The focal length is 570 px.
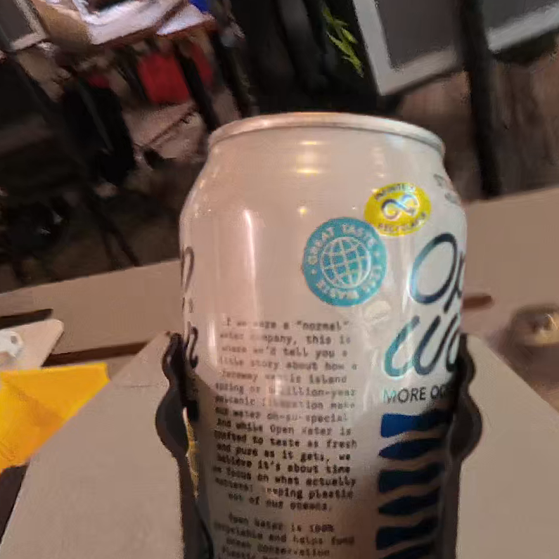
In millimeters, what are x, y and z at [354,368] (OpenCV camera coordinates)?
(15, 18, 105)

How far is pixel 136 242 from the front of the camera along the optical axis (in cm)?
273.3

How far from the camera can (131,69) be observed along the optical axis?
164.98 inches

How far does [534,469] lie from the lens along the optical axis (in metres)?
0.083

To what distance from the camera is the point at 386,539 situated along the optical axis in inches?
4.12

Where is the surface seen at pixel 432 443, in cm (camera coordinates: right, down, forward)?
(3.2, 3.4, 11.0)

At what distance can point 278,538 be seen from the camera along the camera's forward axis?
0.346ft

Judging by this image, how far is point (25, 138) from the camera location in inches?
92.95

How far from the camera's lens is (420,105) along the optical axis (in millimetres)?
2911

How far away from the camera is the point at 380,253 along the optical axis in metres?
0.106

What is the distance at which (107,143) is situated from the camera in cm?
249.5
